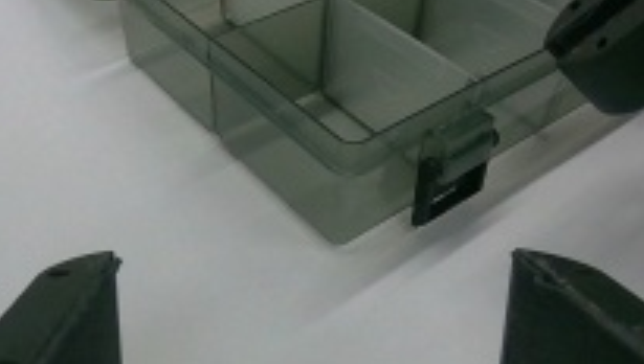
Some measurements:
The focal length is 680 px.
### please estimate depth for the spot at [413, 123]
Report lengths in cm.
18.6

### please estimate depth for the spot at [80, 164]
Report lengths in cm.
22.6

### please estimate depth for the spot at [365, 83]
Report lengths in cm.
23.8

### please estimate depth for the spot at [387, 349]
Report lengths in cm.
18.3

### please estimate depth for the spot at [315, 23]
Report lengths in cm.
23.6

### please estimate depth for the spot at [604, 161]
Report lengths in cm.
24.9

